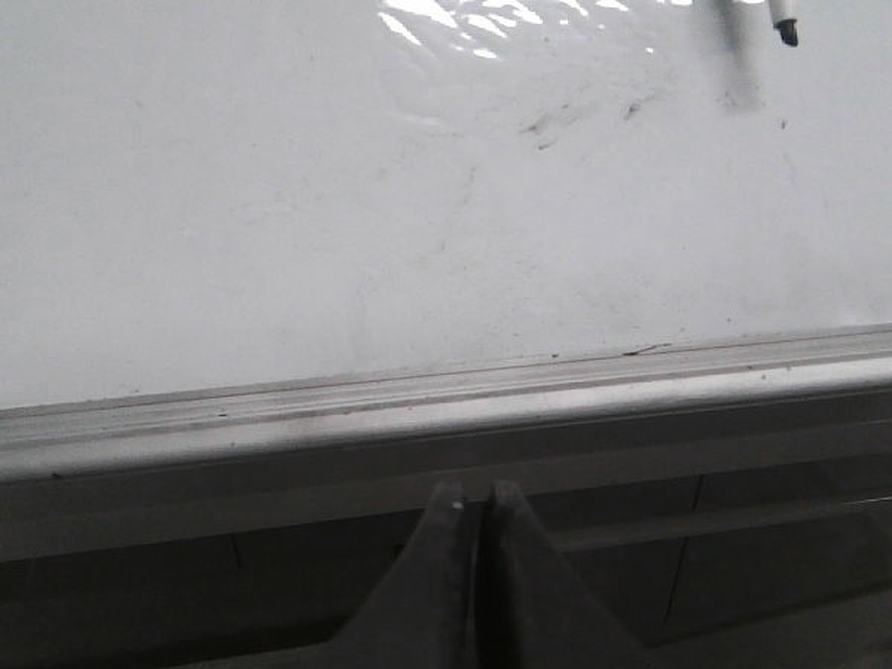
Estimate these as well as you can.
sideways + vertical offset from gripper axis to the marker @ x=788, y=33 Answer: You'd move 100 millimetres right and 77 millimetres up.
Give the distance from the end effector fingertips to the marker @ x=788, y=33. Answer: That's about 196 millimetres.
